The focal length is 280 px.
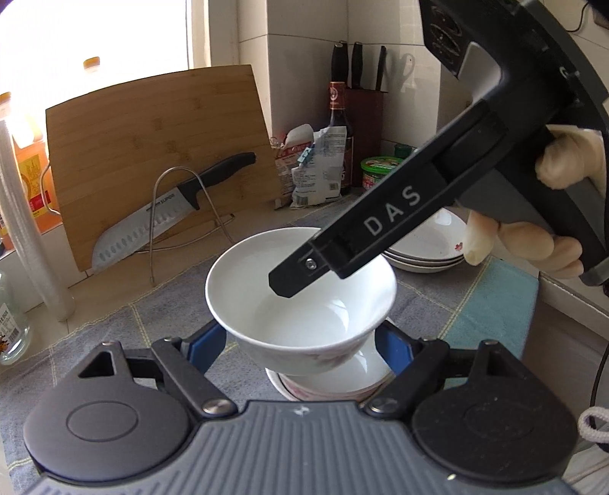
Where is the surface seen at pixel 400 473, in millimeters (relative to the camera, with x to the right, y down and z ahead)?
(18, 40, 38)

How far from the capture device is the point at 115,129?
0.311 metres

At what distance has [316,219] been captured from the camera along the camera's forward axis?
509 millimetres

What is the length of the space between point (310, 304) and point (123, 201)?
311 millimetres

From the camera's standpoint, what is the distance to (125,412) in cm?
5.0

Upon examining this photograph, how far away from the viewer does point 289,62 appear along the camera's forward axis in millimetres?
492

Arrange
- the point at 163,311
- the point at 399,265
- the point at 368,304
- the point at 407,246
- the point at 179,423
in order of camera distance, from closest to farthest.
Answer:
the point at 179,423, the point at 368,304, the point at 163,311, the point at 399,265, the point at 407,246

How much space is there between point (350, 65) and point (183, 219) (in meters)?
0.518

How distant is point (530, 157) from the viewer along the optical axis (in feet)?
0.263

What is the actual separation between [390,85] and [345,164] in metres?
0.237

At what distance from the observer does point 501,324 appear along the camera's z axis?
284 millimetres

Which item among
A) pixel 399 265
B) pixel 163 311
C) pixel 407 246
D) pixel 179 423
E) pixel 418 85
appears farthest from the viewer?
pixel 418 85

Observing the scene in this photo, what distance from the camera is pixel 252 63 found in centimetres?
49.6

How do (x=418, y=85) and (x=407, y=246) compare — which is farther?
(x=418, y=85)

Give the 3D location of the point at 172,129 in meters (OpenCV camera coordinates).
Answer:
(-0.190, -0.186, 0.359)

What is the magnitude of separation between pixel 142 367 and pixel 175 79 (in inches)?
16.85

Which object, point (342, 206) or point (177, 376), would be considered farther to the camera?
point (342, 206)

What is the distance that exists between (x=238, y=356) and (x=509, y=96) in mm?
298

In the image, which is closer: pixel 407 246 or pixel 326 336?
pixel 326 336

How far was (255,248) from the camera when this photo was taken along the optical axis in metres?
0.186

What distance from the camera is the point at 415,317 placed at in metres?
0.310

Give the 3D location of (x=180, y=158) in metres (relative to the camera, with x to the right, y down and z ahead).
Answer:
(-0.176, -0.142, 0.372)

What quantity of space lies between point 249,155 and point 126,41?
41.6 centimetres
